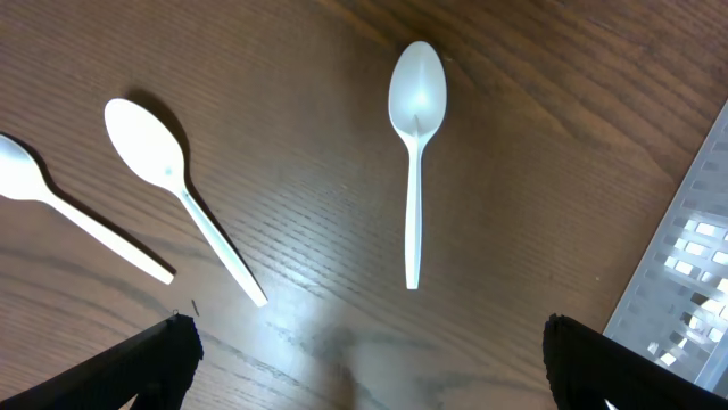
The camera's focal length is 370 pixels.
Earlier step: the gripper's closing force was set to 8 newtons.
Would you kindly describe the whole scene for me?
White plastic spoons lie spread out on a brown wood-grain surface. A pale, perforated plastic item is partly visible at the right edge, and dark gripper fingers show at the lower left and lower right.
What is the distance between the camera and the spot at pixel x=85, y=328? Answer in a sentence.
In camera coordinates, the spot at pixel x=85, y=328 has a depth of 27.9 cm.
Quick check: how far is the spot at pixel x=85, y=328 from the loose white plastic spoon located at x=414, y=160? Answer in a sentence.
Measured in 3D, the distance from the spot at pixel x=85, y=328 to the loose white plastic spoon located at x=414, y=160 is 27.8 cm.
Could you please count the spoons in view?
Three spoons.
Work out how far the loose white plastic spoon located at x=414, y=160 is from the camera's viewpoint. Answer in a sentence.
Relative to the camera, the loose white plastic spoon located at x=414, y=160 sits at a depth of 25.3 cm.
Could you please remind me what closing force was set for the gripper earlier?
The gripper's closing force was set to 8 newtons.
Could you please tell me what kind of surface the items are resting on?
They are resting on a brown surface with a wood grain.
